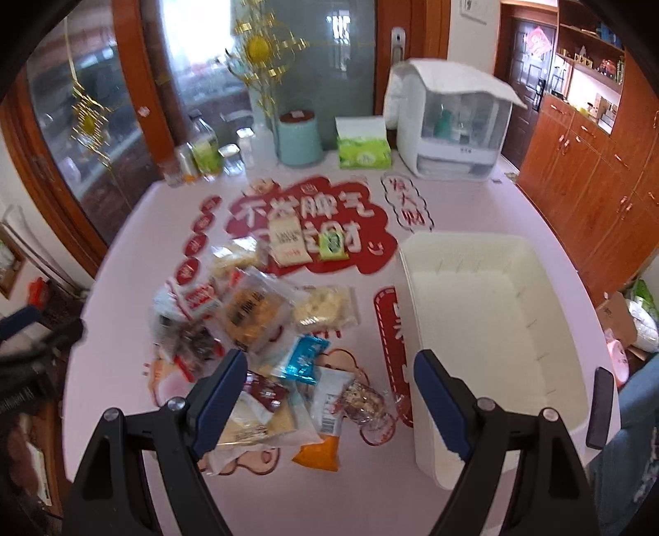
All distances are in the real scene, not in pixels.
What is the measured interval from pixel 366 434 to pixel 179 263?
1.414ft

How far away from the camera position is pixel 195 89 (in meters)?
0.447

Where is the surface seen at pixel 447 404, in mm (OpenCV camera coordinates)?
(44, 45, 79)

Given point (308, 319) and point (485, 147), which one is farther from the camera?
point (485, 147)

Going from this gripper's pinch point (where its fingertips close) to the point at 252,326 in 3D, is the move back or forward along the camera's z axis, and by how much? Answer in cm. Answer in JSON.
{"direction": "forward", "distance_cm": 17.0}

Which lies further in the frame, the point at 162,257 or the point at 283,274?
the point at 162,257

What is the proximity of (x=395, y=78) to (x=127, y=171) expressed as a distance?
5.550 ft

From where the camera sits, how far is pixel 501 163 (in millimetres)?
2050

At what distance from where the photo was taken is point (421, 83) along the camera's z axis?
0.353 m

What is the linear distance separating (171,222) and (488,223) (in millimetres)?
721

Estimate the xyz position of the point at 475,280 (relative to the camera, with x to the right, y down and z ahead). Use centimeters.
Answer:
(24.2, -0.5, 37.1)

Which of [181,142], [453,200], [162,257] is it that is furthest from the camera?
[181,142]

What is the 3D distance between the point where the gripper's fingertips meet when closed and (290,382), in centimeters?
17.5

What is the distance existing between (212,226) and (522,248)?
0.586 meters

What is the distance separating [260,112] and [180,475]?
0.731m

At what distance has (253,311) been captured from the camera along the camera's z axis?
0.305 metres

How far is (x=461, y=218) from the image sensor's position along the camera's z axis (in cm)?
46.5

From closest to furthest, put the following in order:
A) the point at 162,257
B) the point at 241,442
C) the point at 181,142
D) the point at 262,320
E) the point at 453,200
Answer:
the point at 241,442, the point at 262,320, the point at 162,257, the point at 453,200, the point at 181,142

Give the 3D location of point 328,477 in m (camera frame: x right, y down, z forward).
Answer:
(-0.003, 0.225, 0.229)

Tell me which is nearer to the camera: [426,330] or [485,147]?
[426,330]

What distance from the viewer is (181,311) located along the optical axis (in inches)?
12.00

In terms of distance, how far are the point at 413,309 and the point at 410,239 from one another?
0.382 feet

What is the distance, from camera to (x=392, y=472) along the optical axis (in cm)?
22.8

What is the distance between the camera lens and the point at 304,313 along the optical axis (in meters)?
0.325

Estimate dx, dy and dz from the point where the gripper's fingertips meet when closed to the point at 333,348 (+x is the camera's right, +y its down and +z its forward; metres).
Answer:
(0.003, 0.049, 0.195)

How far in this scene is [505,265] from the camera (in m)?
0.364

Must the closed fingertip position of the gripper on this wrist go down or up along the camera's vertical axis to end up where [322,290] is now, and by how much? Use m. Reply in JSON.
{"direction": "up", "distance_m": 0.027}
